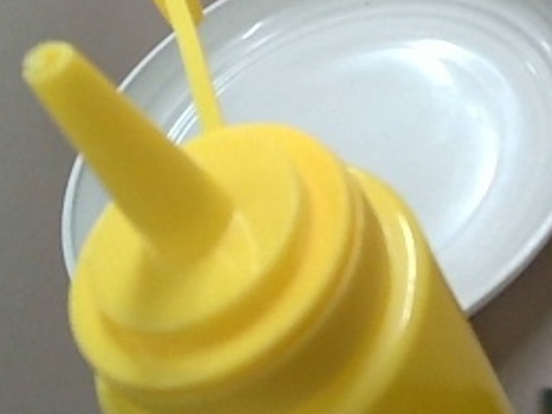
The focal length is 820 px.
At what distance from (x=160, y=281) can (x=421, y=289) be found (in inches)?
1.22

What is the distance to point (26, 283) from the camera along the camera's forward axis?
0.34 m

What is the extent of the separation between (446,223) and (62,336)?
0.478 feet

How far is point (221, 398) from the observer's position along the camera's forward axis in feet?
0.31

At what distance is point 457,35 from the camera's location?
318 millimetres

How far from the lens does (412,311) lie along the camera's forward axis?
0.10 metres

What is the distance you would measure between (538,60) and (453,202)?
0.07m

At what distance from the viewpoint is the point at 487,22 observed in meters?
0.31

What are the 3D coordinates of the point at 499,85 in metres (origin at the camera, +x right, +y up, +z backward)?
(0.083, 0.045, -0.294)

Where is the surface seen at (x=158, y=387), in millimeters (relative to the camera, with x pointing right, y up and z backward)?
(-12, -20, -96)

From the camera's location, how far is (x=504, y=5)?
12.09 inches

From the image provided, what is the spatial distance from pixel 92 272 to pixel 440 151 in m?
0.20

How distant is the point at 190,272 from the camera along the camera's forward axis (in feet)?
0.32

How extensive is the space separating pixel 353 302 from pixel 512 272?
5.59 inches

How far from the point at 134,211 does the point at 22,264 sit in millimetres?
270

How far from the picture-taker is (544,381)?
0.23 metres

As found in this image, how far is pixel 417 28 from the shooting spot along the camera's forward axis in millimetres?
329

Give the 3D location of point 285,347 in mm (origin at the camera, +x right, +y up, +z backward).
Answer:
(1, -15, -91)
